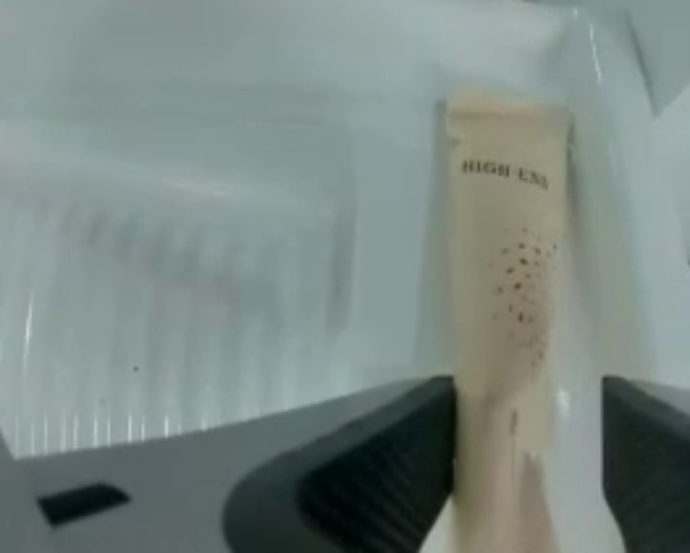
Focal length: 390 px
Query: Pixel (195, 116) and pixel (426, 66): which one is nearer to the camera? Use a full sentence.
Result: Of the two, pixel (195, 116) and pixel (426, 66), the one nearest the camera is pixel (426, 66).
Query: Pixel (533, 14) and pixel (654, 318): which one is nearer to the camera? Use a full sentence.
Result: Of the two, pixel (533, 14) and pixel (654, 318), the one nearest the camera is pixel (654, 318).
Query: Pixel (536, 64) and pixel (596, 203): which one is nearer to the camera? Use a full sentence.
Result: Of the two, pixel (536, 64) and pixel (596, 203), the one nearest the camera is pixel (596, 203).
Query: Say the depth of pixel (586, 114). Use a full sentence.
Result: The camera is separated from pixel (586, 114) by 12 centimetres.
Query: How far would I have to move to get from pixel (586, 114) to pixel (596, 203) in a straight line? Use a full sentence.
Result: Going straight from pixel (586, 114) to pixel (596, 203) covers 4 centimetres.
